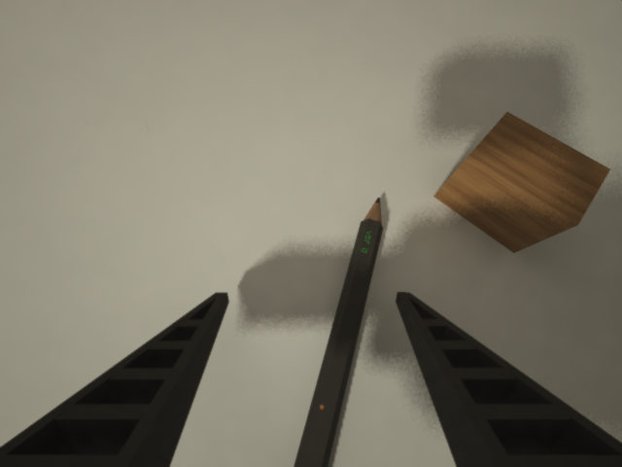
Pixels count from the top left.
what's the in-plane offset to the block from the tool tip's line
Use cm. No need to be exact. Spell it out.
Right seven centimetres; up four centimetres
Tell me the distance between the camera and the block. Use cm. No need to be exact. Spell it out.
Nine centimetres
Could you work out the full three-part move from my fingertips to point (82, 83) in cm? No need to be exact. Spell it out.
Left thirteen centimetres; up eight centimetres; forward nine centimetres
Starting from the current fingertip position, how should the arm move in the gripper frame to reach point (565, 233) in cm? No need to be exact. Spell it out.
Right eleven centimetres; up one centimetre; forward three centimetres
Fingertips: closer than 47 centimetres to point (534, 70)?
Yes
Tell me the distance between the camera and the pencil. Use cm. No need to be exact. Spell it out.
Nine centimetres
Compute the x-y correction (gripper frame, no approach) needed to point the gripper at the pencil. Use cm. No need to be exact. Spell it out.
Right one centimetre; down one centimetre
